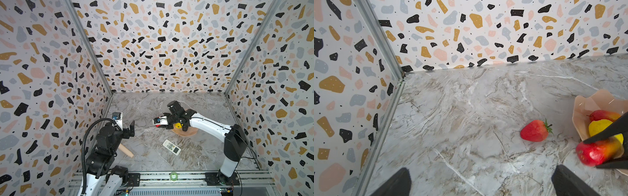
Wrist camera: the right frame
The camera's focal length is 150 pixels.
### Which lies at a shorter distance from the camera: the fruit bowl @ [584, 106] or pixel [411, 114]?
The fruit bowl @ [584, 106].

### Please give distance of the fruit bowl @ [584, 106] from pixel [392, 185]. In centimeters, please. A rough figure will do.
52 centimetres.

### I need to know if pixel [392, 185] is closer than 10 centimetres to the camera.
Yes.

### At what distance from the camera does pixel [351, 30] appear? In centimeters, please. A rough figure will do.
46 centimetres.

### Please compute the straight-line distance between pixel [351, 30] and pixel [346, 113]. In centimeters, please. A rough figure will do.
23 centimetres.

### Can you tell me which is farther away, pixel [548, 168] or pixel [346, 113]?
Pixel [346, 113].

### Measure how far pixel [375, 128] and pixel [548, 168] are from each other. In centimeters, please. A rough figure will do.
56 centimetres.

### Tell me the distance from the camera to pixel [375, 128]. In centimeters, please. A rough figure will do.
53 centimetres.

